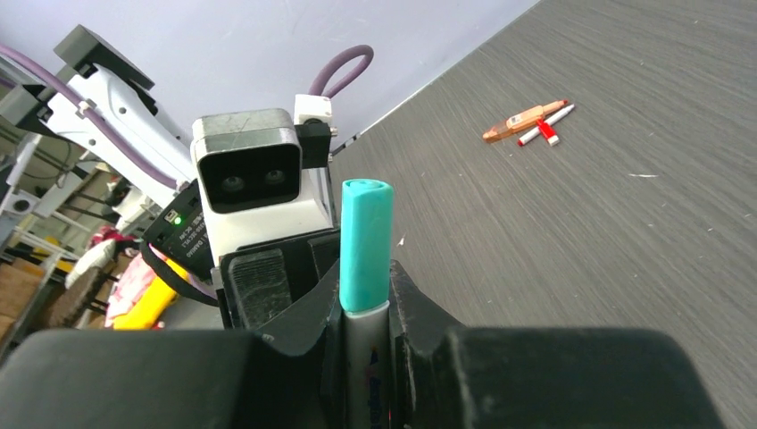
Distance between the white pen located at [561, 113] and the teal-tipped pen located at [366, 194] please
(Unit: cm)
49.3 cm
Looking at the picture, what's the actual width of the teal-tipped pen located at [366, 194] in cm?
1.2 cm
depth check: the teal-tipped pen located at [366, 194] vs the white pen located at [561, 113], which is farther
the white pen
How long is the teal-tipped pen located at [366, 194] in cm?
3.2 cm
